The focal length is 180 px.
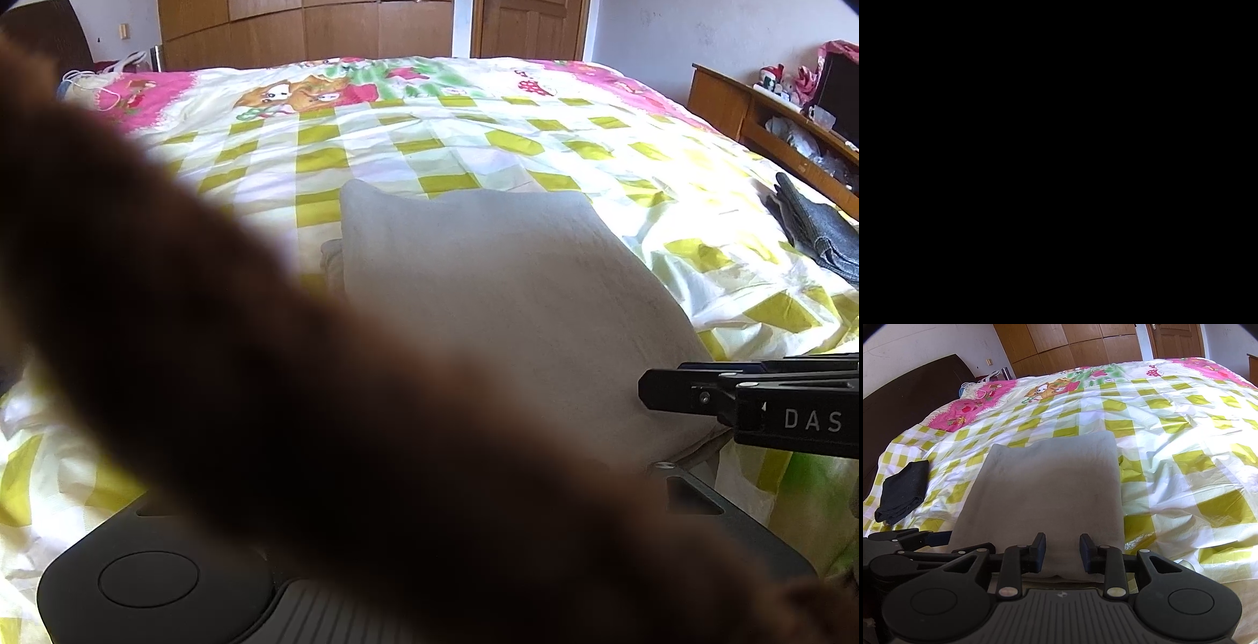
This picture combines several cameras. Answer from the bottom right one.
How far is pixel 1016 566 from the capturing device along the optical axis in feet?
0.243

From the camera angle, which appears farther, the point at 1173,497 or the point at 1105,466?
the point at 1105,466

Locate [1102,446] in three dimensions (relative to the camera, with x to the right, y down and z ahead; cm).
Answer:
(5.7, -6.9, 24.8)

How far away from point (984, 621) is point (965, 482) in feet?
1.201

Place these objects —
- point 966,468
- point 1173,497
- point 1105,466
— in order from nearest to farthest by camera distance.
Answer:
point 1173,497 → point 1105,466 → point 966,468

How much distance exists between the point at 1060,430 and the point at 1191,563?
0.332 m

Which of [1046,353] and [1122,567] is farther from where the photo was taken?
[1046,353]

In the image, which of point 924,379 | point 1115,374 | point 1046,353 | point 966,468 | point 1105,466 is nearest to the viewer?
point 1105,466

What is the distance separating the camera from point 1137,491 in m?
0.213

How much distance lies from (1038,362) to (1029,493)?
2454 mm

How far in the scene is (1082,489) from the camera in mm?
190

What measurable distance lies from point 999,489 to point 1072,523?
0.347ft

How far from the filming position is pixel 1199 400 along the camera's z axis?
0.307 m

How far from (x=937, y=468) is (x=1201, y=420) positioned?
70.5 centimetres

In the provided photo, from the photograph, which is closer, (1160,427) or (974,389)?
(1160,427)

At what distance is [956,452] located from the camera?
1.710 ft

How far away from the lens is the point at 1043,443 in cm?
28.7

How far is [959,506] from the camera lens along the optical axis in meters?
0.301

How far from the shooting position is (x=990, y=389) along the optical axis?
1.148 metres

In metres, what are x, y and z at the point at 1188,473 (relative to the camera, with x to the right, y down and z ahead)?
(0.165, -0.028, 0.199)

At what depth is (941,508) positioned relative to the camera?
0.317m

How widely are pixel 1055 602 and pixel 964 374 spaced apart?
1782mm

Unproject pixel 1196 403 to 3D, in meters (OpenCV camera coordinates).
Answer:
(0.310, -0.212, 0.302)
